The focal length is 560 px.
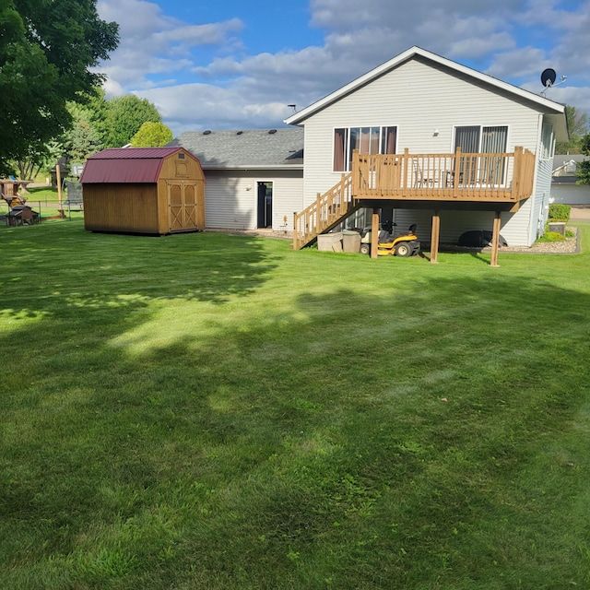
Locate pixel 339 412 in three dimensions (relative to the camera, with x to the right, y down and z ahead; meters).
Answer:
(0.38, 0.99, 4.75)

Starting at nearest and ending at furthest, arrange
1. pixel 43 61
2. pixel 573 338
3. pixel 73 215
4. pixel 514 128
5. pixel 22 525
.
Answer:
pixel 22 525 < pixel 573 338 < pixel 43 61 < pixel 514 128 < pixel 73 215

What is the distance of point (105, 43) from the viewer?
23.1m

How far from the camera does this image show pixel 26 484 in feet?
11.7

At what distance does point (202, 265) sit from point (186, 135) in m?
16.3

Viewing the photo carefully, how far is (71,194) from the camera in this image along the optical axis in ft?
115

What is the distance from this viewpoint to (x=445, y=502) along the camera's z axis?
3477mm

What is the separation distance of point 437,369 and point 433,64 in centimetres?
1466

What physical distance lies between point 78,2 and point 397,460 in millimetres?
22238

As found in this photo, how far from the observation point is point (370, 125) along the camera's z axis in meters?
18.9

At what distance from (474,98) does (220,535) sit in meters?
17.1

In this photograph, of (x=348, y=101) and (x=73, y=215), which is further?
(x=73, y=215)

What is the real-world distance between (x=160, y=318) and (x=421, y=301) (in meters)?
4.25

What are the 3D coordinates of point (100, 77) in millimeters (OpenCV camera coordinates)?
(-7787, -8711, 22500)

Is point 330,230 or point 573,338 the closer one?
point 573,338

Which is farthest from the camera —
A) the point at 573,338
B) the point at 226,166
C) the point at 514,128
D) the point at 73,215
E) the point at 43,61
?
the point at 73,215

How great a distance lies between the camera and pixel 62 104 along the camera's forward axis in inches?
651

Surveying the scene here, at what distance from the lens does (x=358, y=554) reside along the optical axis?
2.99 m

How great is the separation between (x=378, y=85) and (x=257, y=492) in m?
17.4

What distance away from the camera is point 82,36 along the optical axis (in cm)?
1933

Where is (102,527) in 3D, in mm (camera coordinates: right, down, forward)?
(-1086, 1315, 3168)

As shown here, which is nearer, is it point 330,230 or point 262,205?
point 330,230

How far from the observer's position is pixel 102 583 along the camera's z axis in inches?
108
